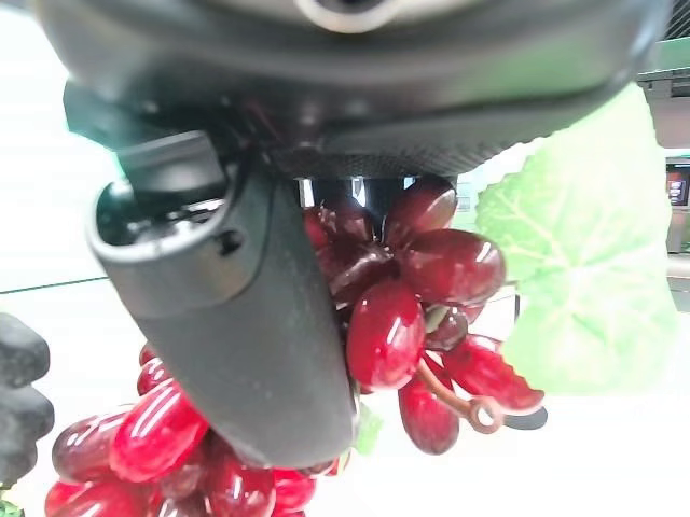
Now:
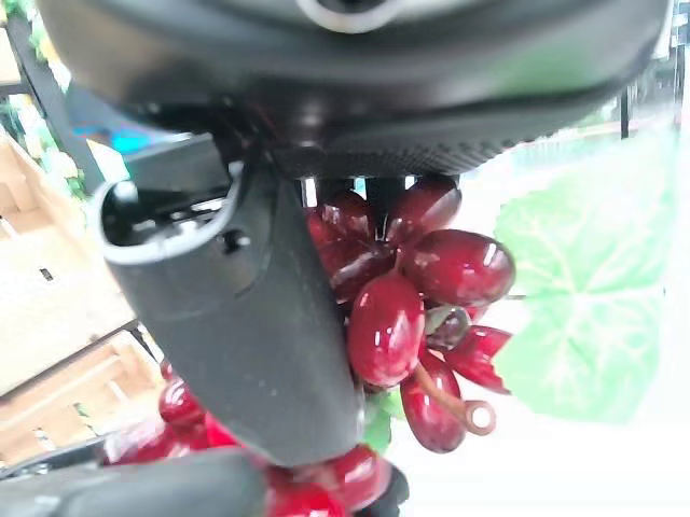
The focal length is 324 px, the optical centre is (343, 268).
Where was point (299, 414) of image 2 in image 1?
moved
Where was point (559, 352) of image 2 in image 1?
moved
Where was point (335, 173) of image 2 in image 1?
on the gripper
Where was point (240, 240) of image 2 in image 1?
moved
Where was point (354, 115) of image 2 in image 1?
on the gripper
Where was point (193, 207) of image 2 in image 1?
moved
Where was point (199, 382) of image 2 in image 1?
on the gripper
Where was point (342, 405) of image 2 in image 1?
moved
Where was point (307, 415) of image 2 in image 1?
moved
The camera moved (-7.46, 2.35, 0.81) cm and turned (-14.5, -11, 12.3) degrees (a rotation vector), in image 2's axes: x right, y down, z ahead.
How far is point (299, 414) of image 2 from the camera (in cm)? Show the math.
Match in image 1: it moved, so can't triangulate
Depth ≈ 7.5 cm
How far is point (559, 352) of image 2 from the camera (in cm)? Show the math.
Match in image 1: it moved, so can't triangulate
Depth ≈ 8.2 cm
